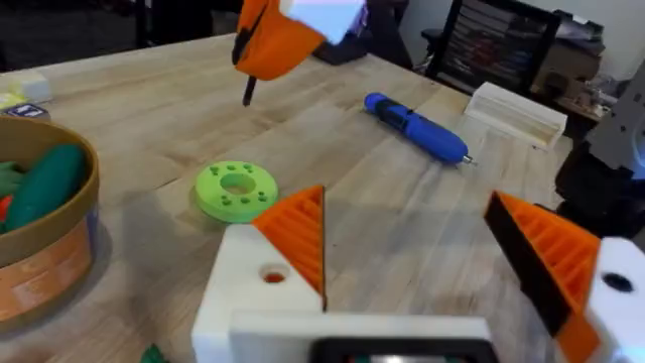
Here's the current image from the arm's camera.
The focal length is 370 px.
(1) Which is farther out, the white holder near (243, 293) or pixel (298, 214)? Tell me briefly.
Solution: Farther: pixel (298, 214)
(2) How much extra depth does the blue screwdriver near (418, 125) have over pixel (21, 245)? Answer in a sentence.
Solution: I'd say 396 mm.
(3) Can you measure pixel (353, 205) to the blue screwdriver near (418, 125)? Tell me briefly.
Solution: About 231 mm, straight-line.
